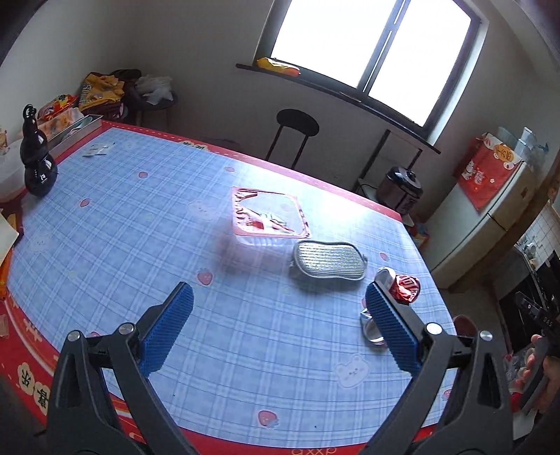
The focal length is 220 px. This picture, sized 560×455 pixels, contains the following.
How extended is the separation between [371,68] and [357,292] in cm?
144.1

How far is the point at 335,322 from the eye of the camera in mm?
332

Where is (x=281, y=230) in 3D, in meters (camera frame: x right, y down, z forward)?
(0.003, 0.010, 0.383)

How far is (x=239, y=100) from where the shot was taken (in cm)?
114.3

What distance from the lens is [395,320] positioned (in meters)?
0.076

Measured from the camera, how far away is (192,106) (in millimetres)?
1141

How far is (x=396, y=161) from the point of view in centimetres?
142.6

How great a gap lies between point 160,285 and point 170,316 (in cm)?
24.9

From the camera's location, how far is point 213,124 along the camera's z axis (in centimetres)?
124.1

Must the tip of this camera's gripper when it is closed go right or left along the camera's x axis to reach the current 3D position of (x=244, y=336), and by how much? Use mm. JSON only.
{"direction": "left", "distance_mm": 51}

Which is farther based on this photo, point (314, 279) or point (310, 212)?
point (310, 212)

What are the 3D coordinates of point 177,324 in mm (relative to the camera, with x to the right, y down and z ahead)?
(-49, 48, 87)

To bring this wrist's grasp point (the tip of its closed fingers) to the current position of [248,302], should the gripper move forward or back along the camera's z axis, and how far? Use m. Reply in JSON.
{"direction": "forward", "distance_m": 0.186}

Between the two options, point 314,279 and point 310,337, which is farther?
point 314,279

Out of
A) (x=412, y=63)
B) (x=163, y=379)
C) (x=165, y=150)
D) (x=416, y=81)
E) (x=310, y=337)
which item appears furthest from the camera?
(x=416, y=81)

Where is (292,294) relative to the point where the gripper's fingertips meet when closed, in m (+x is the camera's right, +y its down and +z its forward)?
(0.021, 0.082, 0.220)

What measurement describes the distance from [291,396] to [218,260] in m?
0.248

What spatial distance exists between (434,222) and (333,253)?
1.695 metres

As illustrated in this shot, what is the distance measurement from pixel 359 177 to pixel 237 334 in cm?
152.8

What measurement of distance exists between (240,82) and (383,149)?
1.069 metres

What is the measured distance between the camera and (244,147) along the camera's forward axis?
54.16 inches

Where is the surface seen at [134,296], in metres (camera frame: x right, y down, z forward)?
(-0.218, 0.107, 0.255)

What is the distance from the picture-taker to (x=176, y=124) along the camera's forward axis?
1216 mm

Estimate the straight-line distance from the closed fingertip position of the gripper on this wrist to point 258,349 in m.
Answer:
0.200

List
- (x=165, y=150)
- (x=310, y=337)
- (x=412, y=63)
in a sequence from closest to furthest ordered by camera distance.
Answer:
(x=310, y=337) → (x=165, y=150) → (x=412, y=63)

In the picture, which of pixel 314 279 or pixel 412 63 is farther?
pixel 412 63

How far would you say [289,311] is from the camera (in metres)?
0.327
